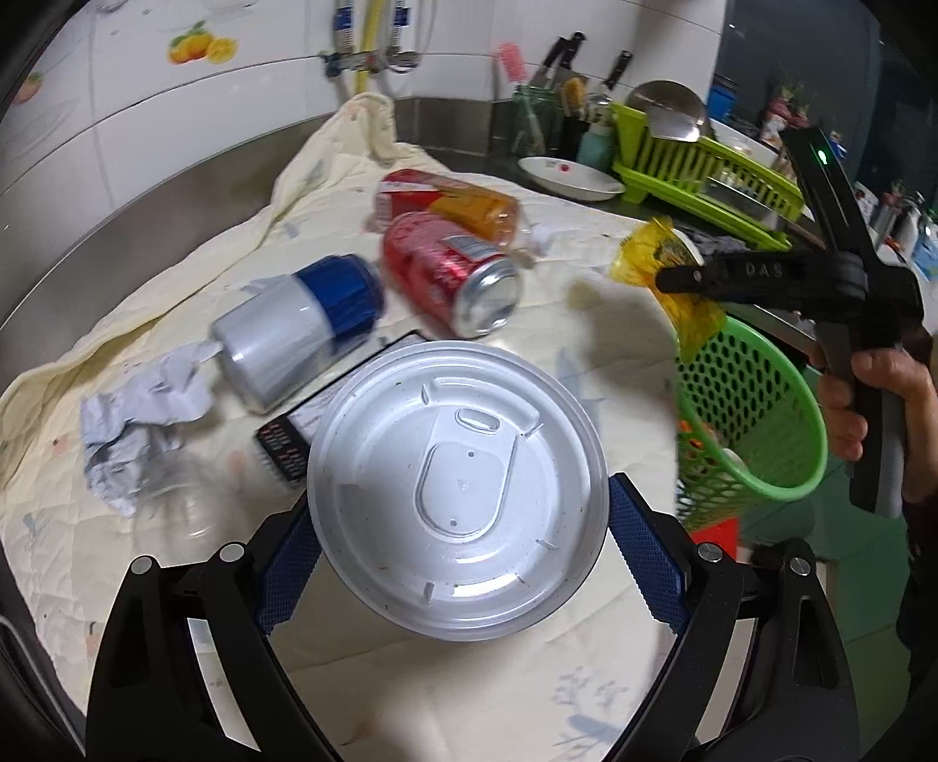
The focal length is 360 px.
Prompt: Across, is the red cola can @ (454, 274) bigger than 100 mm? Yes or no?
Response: no

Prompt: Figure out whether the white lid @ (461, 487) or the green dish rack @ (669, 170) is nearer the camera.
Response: the white lid

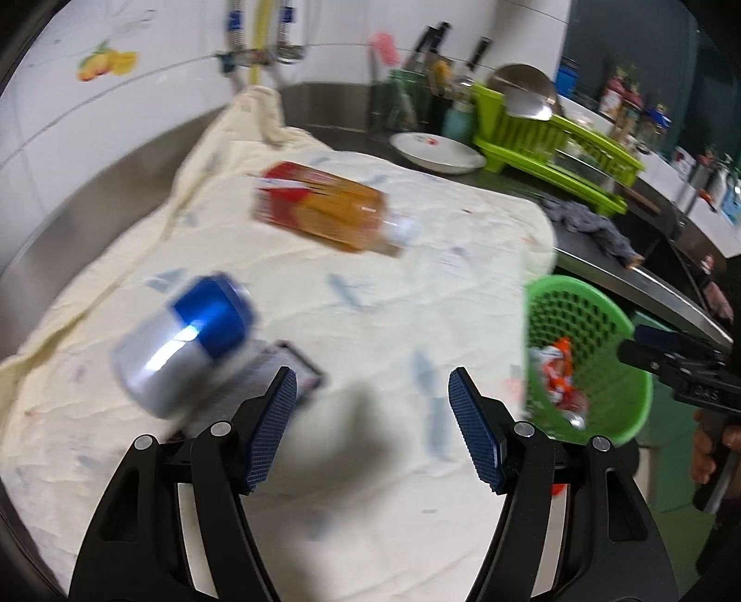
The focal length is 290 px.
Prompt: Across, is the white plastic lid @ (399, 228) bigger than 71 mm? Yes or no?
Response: no

